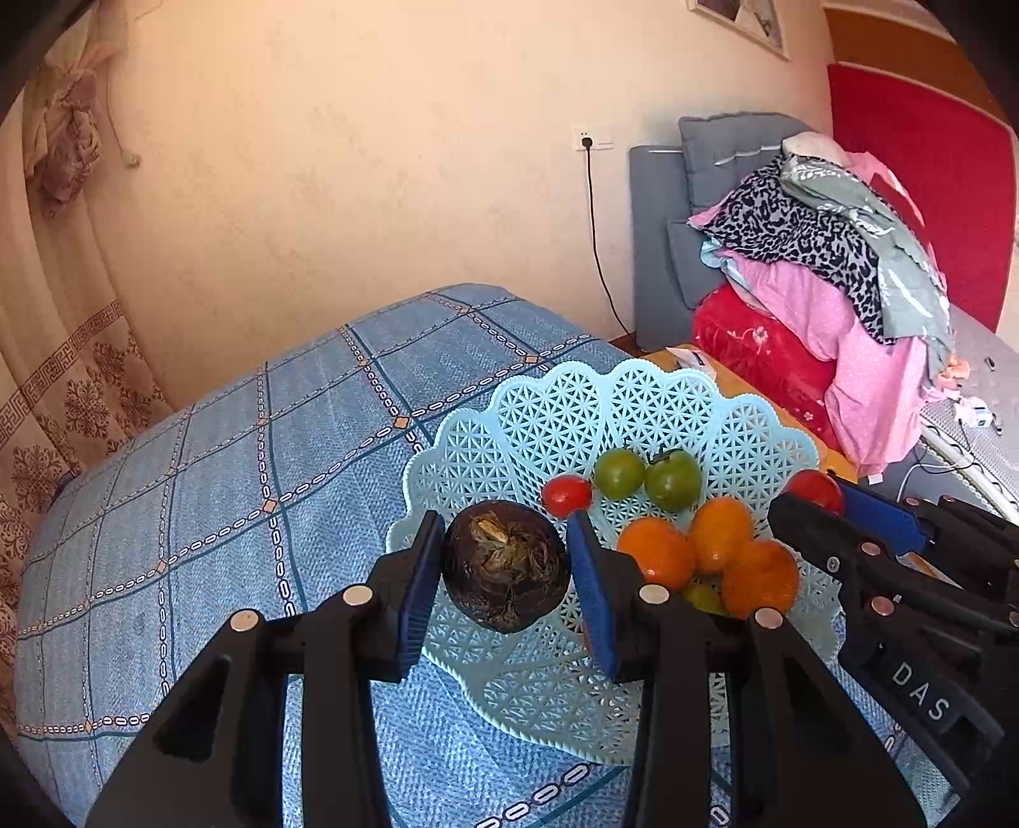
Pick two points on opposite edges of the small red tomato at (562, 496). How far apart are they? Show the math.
True size ≈ 2.8 cm
Endpoints: (544, 505), (590, 483)
Apparent size = √((590 - 544)² + (505 - 483)²) = 51 px
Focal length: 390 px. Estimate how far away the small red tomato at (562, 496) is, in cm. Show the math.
Depth = focal length × true size / apparent size = 390 × 2.8 / 51 = 21.4 cm
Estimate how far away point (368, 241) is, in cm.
96.4
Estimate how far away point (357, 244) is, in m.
0.952
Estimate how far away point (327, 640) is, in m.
0.061
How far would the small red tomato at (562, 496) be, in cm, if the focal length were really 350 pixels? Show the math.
Depth = focal length × true size / apparent size = 350 × 2.8 / 51 = 19.2 cm
